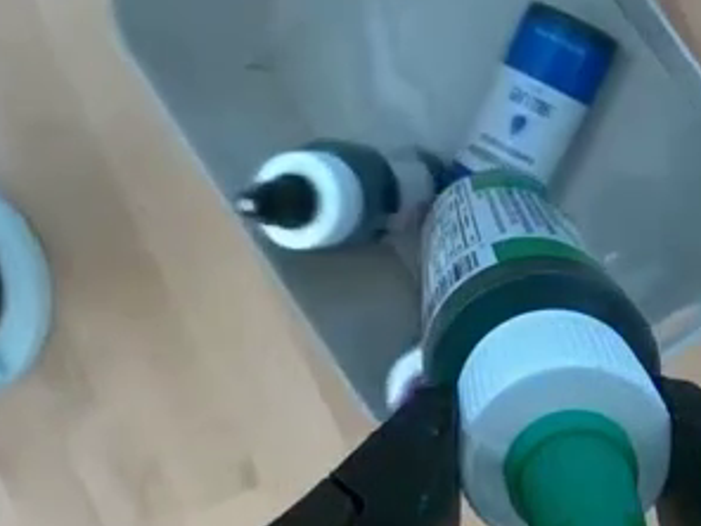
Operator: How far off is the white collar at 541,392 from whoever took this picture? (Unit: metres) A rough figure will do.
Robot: 0.08 m, roughly.
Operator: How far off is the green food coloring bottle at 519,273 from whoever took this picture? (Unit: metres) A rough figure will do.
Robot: 0.10 m, roughly.
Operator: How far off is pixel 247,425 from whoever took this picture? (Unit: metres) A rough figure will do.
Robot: 0.35 m, roughly.
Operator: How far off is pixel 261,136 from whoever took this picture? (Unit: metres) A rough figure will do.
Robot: 0.29 m, roughly.
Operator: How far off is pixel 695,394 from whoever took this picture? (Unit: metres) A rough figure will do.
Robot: 0.09 m, roughly.
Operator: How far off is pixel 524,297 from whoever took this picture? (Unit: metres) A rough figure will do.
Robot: 0.10 m, roughly.
